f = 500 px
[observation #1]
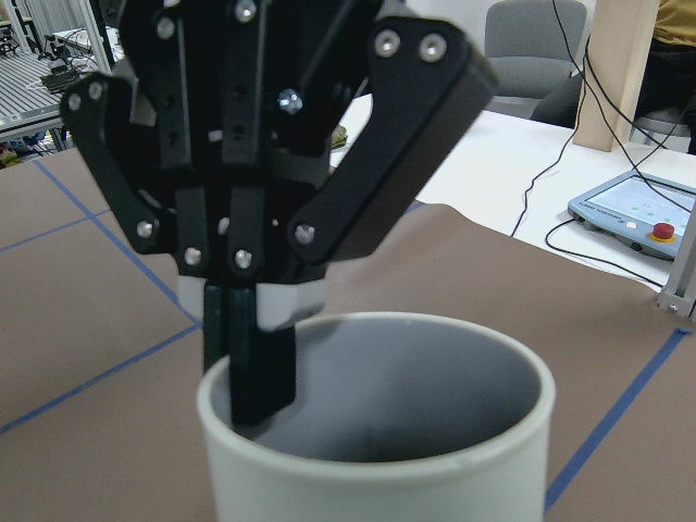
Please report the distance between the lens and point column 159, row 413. 494 mm.
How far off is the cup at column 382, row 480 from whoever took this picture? 98 mm.
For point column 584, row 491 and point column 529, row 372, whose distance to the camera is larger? Point column 584, row 491.
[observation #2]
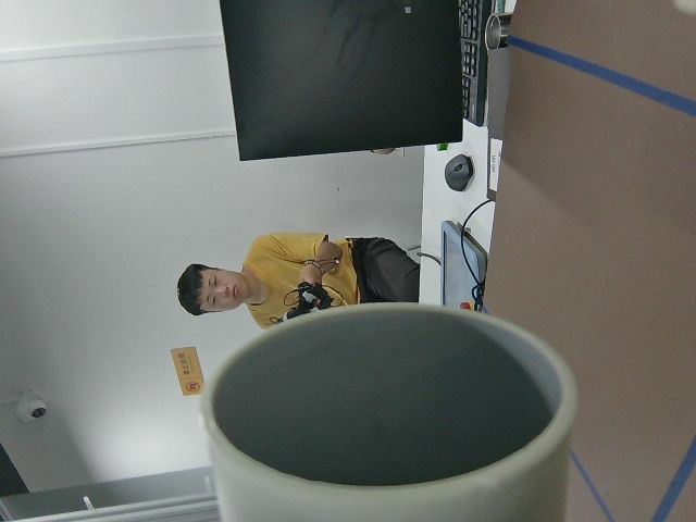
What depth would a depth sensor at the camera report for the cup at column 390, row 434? 153 mm.
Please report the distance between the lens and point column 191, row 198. 2623 mm.
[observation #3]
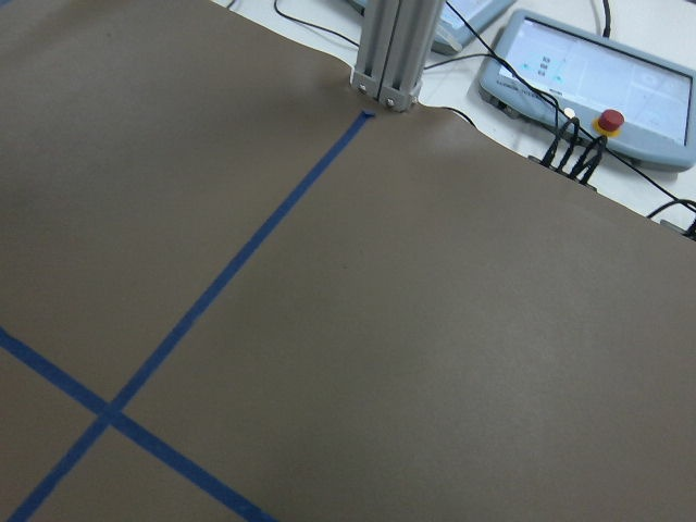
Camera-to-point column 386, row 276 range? 415 mm.
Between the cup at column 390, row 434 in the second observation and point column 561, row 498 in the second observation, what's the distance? 55 mm.
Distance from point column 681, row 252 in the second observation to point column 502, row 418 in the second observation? 322 mm.
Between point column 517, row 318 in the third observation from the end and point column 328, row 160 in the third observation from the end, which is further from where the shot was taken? Point column 517, row 318 in the third observation from the end.
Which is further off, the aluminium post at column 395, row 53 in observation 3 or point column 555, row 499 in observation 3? The aluminium post at column 395, row 53 in observation 3.
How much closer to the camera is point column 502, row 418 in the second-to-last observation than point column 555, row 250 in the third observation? 309 mm.
